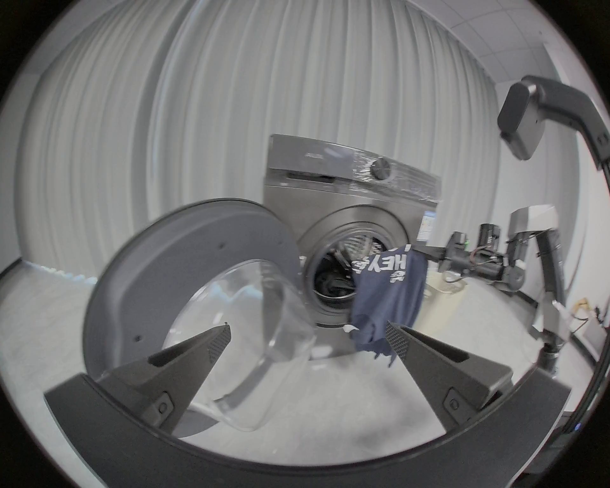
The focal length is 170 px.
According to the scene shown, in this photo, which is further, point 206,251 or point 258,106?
point 258,106

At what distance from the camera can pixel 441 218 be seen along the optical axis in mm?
1227

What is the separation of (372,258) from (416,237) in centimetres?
25.0

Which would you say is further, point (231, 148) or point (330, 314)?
point (231, 148)

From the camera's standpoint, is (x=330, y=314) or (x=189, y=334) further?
(x=330, y=314)

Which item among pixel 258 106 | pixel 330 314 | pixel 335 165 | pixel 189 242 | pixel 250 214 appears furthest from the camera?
pixel 258 106

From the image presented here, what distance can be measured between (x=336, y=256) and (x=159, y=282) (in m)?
0.758

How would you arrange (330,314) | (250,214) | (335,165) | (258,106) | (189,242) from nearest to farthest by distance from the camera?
(189,242)
(250,214)
(335,165)
(330,314)
(258,106)

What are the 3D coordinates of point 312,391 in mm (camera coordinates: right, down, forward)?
(31, 590, 513)

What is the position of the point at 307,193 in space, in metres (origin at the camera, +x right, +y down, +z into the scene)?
(0.006, -0.122, 0.393)

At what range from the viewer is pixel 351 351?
2.242 feet

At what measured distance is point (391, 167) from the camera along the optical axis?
1.337 ft

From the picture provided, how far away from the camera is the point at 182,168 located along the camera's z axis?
2.314 ft

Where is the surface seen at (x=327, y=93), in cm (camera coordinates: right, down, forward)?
(12.7, -84.5, 72.4)

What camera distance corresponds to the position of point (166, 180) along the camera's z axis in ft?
2.307

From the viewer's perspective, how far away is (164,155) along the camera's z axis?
64.5cm

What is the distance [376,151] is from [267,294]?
1.074 metres

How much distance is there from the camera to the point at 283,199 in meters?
0.389

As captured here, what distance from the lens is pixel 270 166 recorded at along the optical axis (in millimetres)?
343

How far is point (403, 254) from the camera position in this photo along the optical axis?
36.8 centimetres

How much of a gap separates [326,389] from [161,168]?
1331mm

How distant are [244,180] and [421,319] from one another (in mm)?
1244

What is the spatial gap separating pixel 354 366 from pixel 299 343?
1.753ft
